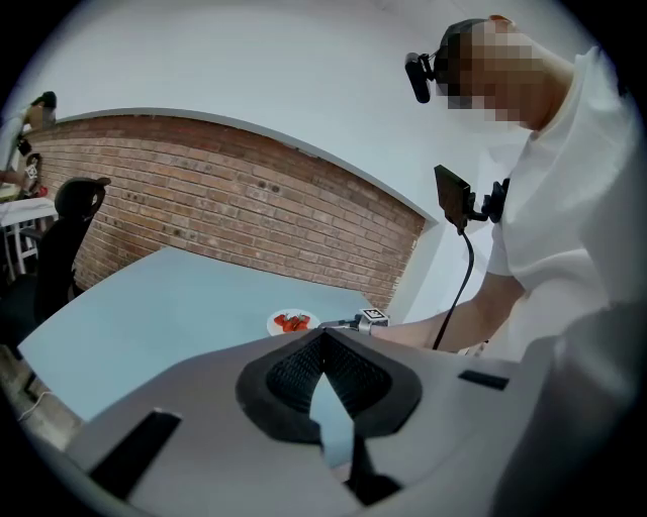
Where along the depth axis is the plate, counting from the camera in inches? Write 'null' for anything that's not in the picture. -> Around 17.2 inches
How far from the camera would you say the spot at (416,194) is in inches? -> Around 30.6 inches
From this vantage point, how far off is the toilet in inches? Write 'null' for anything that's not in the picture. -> null
